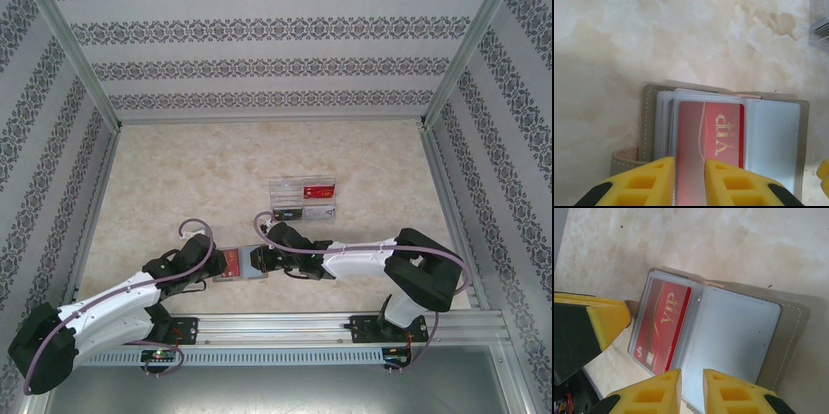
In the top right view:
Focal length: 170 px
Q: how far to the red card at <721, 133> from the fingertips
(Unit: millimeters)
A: Around 40 mm to the red card at <721, 133>.
